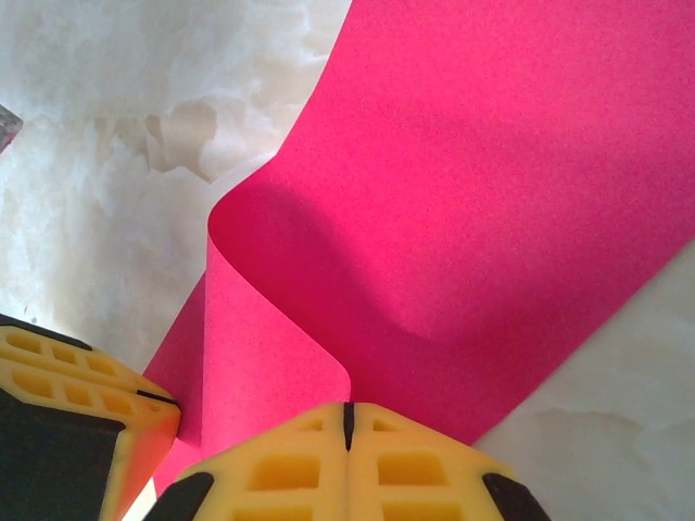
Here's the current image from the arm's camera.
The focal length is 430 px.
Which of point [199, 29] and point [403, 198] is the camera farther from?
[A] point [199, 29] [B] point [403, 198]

A

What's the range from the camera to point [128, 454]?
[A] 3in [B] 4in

B

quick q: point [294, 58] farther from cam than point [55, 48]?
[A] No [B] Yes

A

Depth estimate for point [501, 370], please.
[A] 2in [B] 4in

B

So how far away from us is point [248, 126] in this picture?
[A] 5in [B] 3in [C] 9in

A

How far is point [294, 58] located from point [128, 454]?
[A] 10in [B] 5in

B

